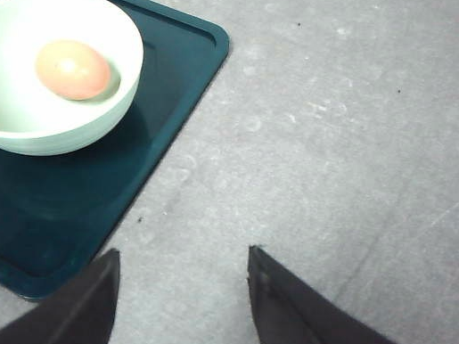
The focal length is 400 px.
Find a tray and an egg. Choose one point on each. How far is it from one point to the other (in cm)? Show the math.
Tray: at (27, 218), depth ≈ 26.7 cm
Egg: at (72, 70), depth ≈ 27.6 cm
Difference in the image plane ≈ 10.4 cm
Depth difference = 27.6 - 26.7 = 0.9 cm
Distance = √(difference in the image plane² + depth difference²) = √(10.4² + 0.9²) = 10.4 cm
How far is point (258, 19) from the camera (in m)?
0.378
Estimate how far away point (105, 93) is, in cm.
30.5
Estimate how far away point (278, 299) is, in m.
0.093
